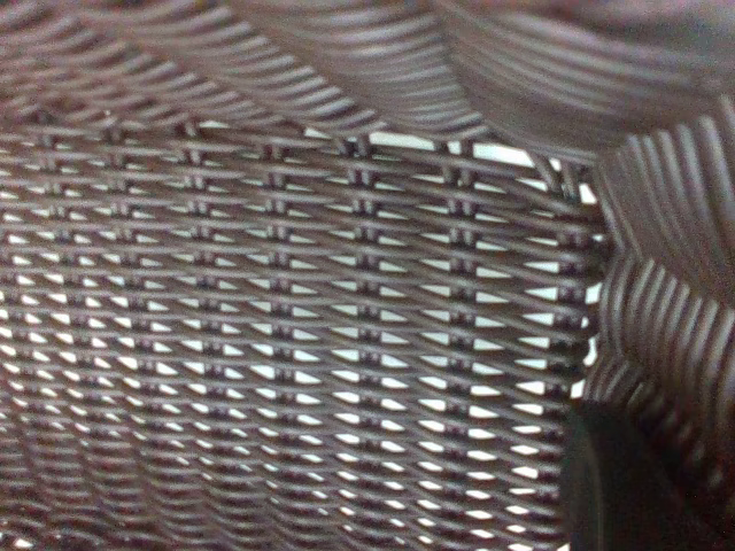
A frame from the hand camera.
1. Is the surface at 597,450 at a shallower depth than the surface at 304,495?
yes
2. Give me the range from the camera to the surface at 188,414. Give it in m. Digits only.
0.190
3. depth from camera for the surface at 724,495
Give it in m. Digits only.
0.107
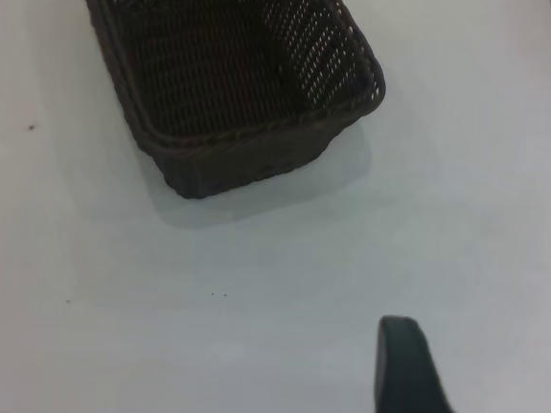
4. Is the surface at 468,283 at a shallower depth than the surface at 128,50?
yes
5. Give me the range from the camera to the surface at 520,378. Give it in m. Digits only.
0.435
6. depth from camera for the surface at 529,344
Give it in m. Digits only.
0.449
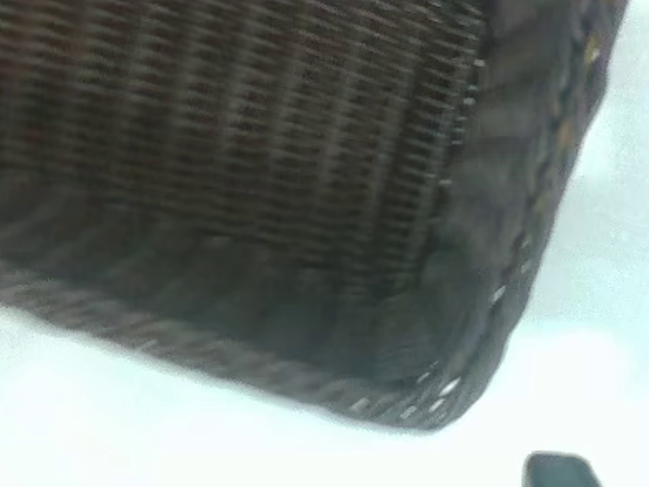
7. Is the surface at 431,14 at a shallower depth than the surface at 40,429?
yes
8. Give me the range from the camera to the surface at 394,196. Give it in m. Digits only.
0.408
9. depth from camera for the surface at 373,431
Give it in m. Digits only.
0.434
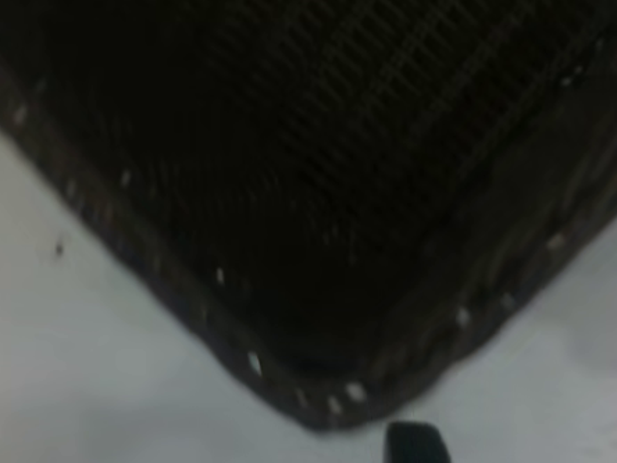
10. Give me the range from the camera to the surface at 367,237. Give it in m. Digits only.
0.316
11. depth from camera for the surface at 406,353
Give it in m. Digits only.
0.205
